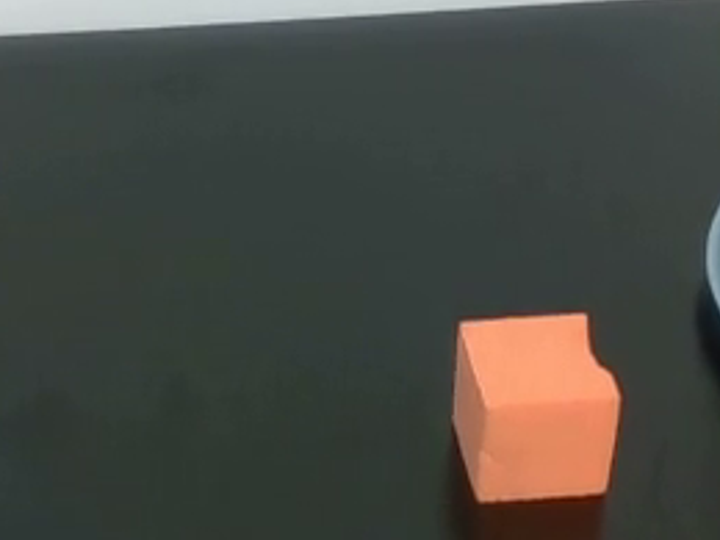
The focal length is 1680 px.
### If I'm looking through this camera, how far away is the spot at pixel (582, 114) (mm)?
669 mm

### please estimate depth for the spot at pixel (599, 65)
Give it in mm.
699 mm

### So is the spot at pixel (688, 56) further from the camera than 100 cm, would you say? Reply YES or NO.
NO

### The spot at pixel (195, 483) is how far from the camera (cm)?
49.1 cm

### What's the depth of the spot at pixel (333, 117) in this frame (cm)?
66.4 cm

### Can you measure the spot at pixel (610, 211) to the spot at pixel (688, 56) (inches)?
4.8 in

